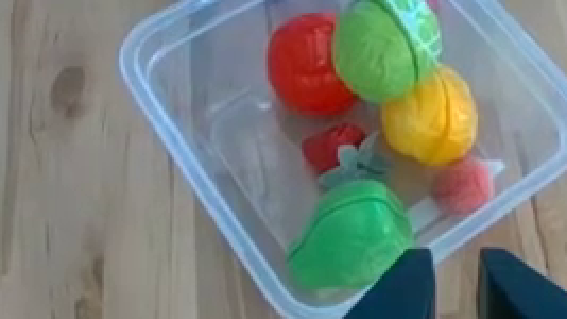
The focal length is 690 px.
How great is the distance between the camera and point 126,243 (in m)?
0.356

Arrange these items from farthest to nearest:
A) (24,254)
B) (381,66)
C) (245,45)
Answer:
(245,45) → (24,254) → (381,66)

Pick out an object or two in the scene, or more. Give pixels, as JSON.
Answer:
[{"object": "clear tupperware", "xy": [353, 113]}]

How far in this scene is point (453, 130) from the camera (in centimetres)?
32.7

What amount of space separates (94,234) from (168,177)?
45 millimetres

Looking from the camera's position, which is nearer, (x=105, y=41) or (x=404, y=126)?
(x=404, y=126)

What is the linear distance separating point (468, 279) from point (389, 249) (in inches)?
2.42

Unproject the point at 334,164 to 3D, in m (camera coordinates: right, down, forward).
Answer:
(0.027, 0.003, 0.354)

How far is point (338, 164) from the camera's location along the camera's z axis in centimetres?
35.3

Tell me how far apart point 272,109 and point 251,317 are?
114 millimetres

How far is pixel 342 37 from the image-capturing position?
0.328m

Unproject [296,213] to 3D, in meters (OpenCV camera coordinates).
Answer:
(0.008, 0.028, 0.359)

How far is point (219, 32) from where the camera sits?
40.5 centimetres

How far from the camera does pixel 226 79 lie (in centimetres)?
39.2

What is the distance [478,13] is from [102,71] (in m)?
0.217

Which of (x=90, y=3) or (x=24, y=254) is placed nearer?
(x=24, y=254)

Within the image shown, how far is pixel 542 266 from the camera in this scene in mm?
340

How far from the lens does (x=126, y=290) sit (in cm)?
34.7
